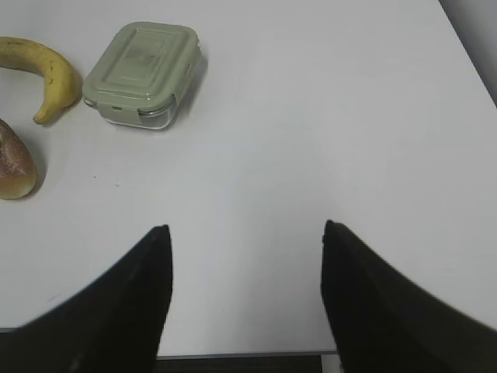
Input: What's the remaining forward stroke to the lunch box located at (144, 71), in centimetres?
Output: approx. 31.5 cm
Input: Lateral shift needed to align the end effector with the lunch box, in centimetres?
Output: left: 10.2 cm
